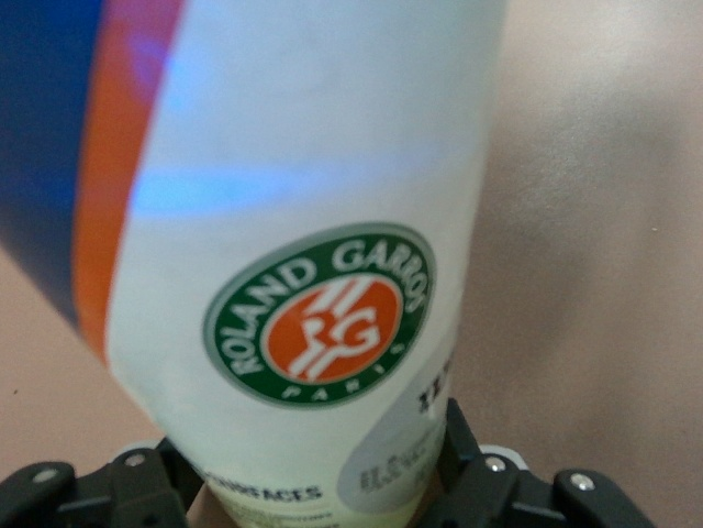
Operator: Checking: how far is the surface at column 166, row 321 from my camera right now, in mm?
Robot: 70 mm
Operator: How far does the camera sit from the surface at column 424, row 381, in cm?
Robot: 9.9 cm
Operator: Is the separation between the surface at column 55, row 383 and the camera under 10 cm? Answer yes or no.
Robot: no
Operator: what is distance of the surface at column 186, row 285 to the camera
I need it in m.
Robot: 0.066 m
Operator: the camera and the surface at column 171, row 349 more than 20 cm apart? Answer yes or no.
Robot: no
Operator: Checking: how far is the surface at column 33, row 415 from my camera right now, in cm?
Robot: 17.4 cm
